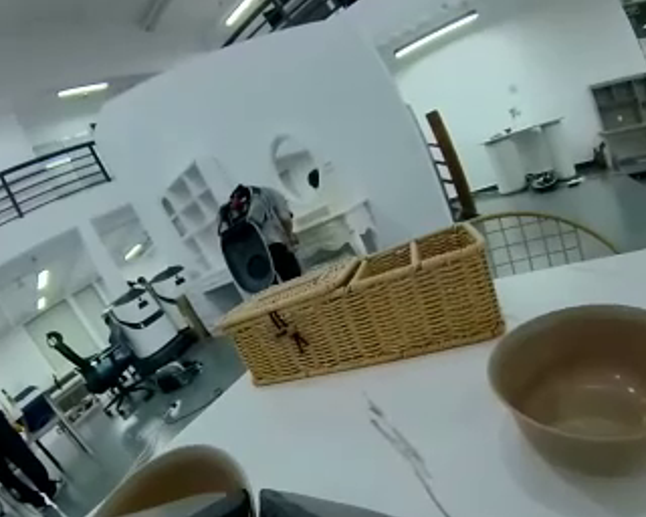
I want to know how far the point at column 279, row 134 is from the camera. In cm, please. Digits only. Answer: 281.4
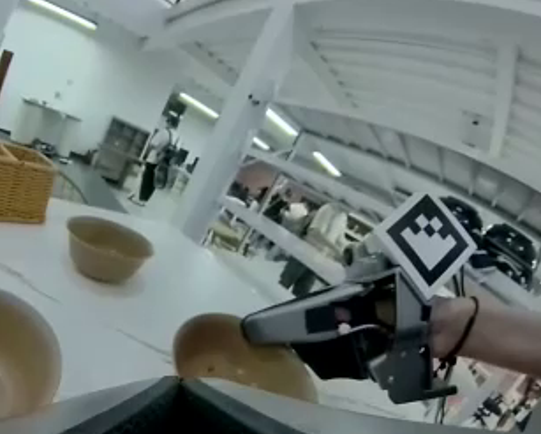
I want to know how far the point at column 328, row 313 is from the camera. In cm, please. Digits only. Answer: 20.5
